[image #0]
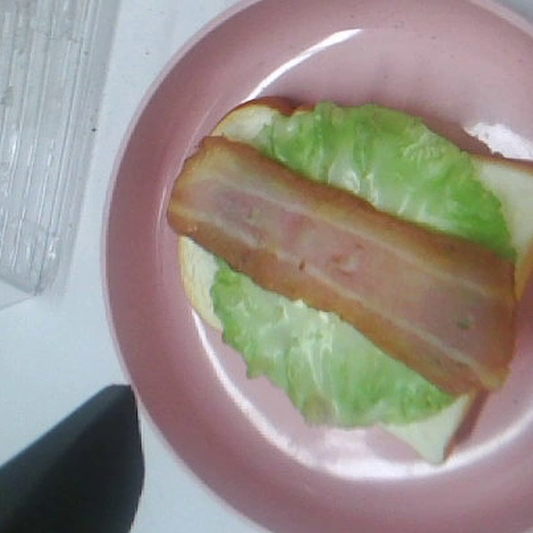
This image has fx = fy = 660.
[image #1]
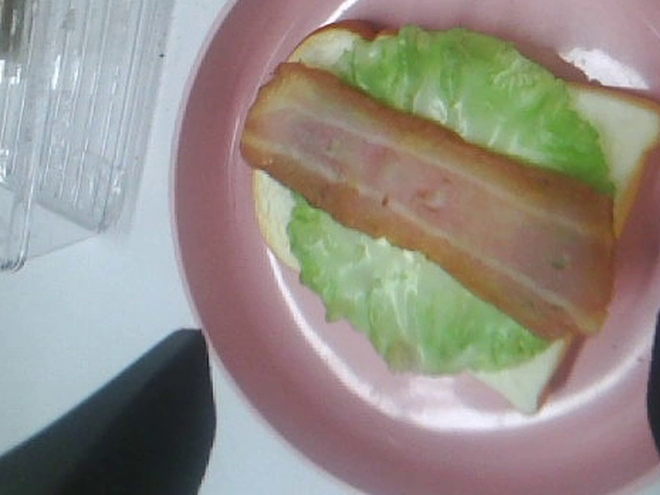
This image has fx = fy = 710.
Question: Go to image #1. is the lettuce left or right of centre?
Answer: right

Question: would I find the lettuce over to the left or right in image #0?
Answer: right

